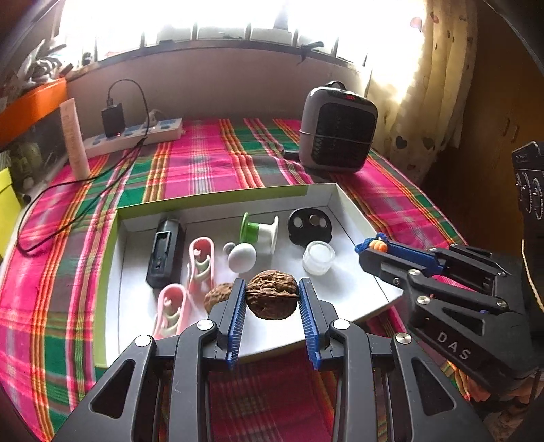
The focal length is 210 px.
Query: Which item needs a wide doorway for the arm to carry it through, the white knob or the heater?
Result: the heater
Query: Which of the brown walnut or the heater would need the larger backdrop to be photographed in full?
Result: the heater
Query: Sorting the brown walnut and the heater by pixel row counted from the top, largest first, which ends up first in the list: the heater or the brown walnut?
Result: the brown walnut
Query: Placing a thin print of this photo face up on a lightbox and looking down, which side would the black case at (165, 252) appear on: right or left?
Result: left
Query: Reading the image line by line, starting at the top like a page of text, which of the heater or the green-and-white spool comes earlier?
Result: the heater
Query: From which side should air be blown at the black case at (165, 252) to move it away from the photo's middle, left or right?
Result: right
